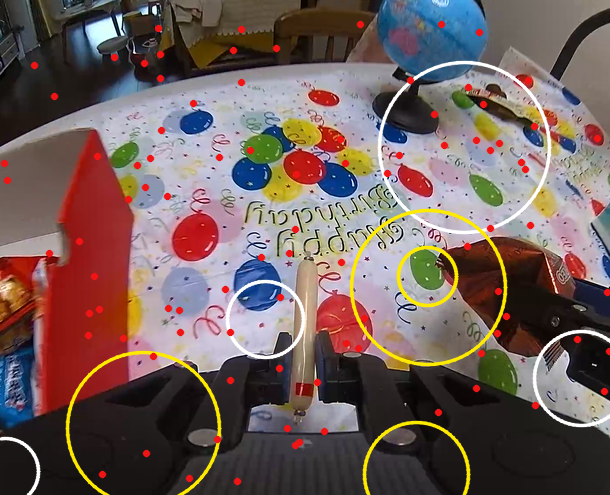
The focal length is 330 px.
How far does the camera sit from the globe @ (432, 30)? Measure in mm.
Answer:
~275 millimetres.
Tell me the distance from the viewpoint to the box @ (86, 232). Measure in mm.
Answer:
~178 millimetres.
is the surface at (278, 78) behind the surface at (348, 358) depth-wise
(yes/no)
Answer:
Yes.
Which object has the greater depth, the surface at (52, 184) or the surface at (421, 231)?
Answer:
The surface at (421, 231).
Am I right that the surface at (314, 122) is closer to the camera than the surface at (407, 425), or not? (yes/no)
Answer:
No.
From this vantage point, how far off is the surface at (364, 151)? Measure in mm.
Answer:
~366 millimetres.
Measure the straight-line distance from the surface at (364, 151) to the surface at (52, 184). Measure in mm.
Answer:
~326 millimetres.
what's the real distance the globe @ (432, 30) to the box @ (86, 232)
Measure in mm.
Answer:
~363 millimetres.
